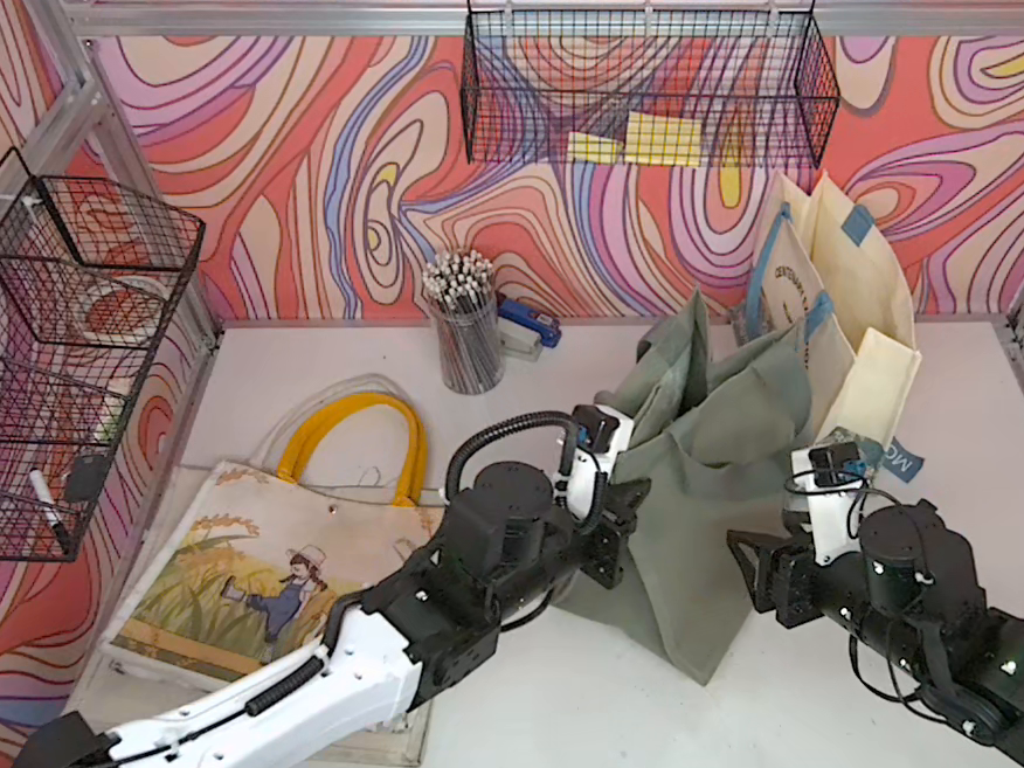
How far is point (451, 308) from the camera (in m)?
1.029
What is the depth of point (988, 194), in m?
1.117
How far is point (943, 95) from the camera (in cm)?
101.9
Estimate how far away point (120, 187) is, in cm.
83.4
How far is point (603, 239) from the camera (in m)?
1.174
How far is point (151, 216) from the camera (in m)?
0.864
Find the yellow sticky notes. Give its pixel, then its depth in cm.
(647, 138), 93.4 cm
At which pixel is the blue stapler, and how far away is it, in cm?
(545, 329), 118.9 cm
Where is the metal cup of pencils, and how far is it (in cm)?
(461, 286), 101.4 cm
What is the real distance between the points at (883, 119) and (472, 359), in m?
0.580
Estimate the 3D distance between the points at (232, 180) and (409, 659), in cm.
77.3
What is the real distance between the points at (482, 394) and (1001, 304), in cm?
77.8
